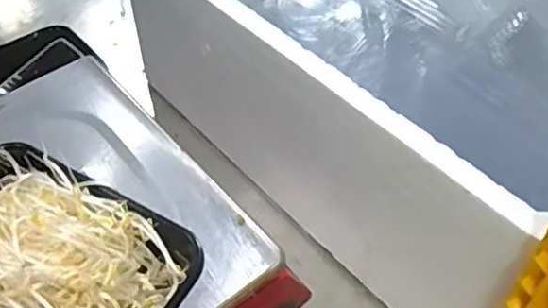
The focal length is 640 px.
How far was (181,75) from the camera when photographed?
63.2 centimetres

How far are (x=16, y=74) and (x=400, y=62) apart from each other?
0.419 metres

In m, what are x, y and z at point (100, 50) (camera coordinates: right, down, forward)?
(-0.223, -0.133, 0.797)

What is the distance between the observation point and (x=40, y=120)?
1.810ft

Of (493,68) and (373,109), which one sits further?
(493,68)

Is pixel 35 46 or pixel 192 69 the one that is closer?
pixel 192 69

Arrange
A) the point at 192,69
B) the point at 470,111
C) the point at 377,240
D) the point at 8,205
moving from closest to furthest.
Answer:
the point at 8,205, the point at 377,240, the point at 192,69, the point at 470,111

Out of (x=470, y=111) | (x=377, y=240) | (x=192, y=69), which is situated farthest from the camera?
(x=470, y=111)

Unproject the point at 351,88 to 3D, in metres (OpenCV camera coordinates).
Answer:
(0.054, -0.047, 0.451)

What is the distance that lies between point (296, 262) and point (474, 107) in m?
0.244

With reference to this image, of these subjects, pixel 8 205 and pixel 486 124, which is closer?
pixel 8 205

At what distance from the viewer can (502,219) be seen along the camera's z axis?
0.388 metres

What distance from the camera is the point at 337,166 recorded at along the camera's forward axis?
1.580 ft

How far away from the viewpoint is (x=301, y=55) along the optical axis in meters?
0.477

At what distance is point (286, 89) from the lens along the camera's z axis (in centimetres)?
49.1

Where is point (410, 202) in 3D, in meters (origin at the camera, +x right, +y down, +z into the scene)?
(0.092, 0.032, 0.450)

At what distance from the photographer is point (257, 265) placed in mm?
467

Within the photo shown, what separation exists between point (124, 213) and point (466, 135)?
408 millimetres

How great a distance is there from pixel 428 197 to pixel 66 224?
232 millimetres

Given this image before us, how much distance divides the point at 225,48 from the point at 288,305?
0.714ft

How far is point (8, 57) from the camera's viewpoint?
0.689 metres

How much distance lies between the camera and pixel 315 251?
60.4 centimetres

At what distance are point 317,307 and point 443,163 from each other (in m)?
0.218
